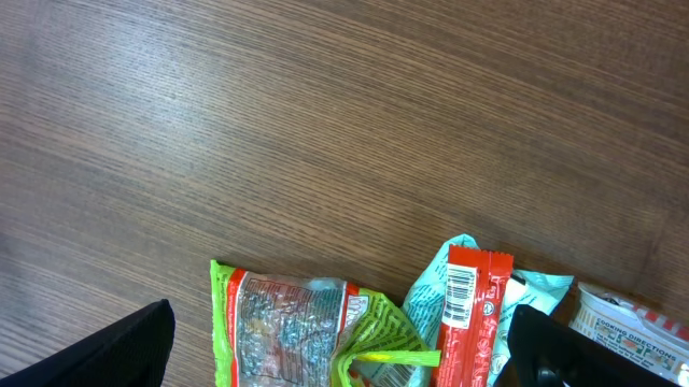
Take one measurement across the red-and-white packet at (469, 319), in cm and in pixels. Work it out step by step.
True size ≈ 2.9 cm
Edge pixels: (442, 315), (496, 324)
Apparent size = √((496 − 442)² + (324 − 315)²) = 55 px
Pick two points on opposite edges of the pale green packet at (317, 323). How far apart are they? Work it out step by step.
True size ≈ 12.3 cm
Edge pixels: (213, 323), (410, 323)
Apparent size = 410 − 213 = 197 px
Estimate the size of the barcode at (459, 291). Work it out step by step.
True size ≈ 3.3 cm
Edge pixels: (456, 326), (462, 265)
Apparent size = √((462 − 456)² + (326 − 265)²) = 61 px
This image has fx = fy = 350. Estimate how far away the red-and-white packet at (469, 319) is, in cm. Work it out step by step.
Depth = focal length × true size ÷ apparent size = 350 × 2.9 ÷ 55 = 18.5 cm
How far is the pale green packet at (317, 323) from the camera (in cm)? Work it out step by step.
Depth = focal length × true size ÷ apparent size = 350 × 12.3 ÷ 197 = 21.9 cm
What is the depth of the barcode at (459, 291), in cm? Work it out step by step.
Depth = focal length × true size ÷ apparent size = 350 × 3.3 ÷ 61 = 18.9 cm
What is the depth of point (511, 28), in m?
0.232
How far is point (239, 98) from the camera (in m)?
0.239
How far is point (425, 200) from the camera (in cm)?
23.3
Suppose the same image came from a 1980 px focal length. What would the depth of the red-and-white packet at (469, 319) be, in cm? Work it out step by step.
Depth = focal length × true size ÷ apparent size = 1980 × 2.9 ÷ 55 = 104.4 cm
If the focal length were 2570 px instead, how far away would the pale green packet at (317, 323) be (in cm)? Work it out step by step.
Depth = focal length × true size ÷ apparent size = 2570 × 12.3 ÷ 197 = 160.5 cm
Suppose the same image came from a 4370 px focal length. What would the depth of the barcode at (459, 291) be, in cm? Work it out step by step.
Depth = focal length × true size ÷ apparent size = 4370 × 3.3 ÷ 61 = 236.4 cm
